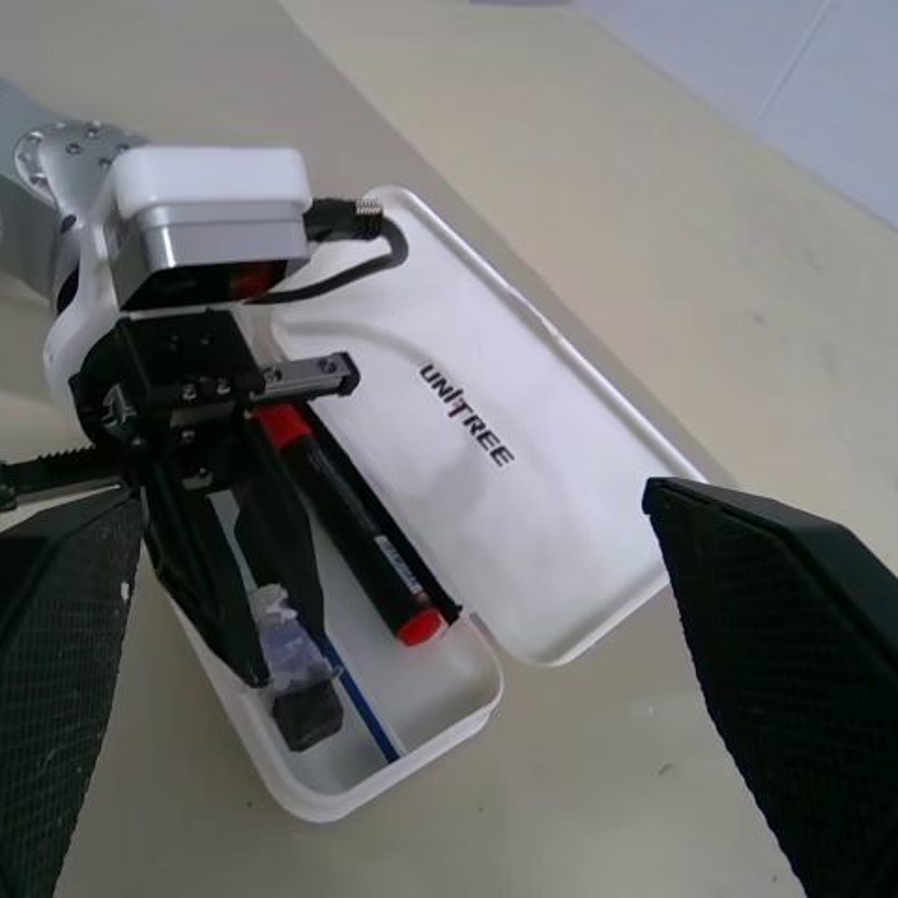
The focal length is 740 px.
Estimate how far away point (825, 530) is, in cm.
7.4
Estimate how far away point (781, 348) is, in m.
0.451
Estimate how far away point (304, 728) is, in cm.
22.0
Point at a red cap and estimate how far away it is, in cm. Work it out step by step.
Location: (421, 627)
Edges: (404, 644), (437, 610)
Size in pixels = sqrt((437 - 404)^2 + (644 - 610)^2) = 47 px
Real size ≈ 1.6 cm
Depth = focal length * real size / size in pixels = 740 * 1.6 / 47 = 25.2 cm
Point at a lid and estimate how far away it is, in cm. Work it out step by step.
Location: (502, 449)
Edges: (393, 514), (566, 340)
Size in pixels = sqrt((566 - 393)^2 + (514 - 340)^2) = 245 px
Real size ≈ 9.4 cm
Depth = focal length * real size / size in pixels = 740 * 9.4 / 245 = 28.4 cm
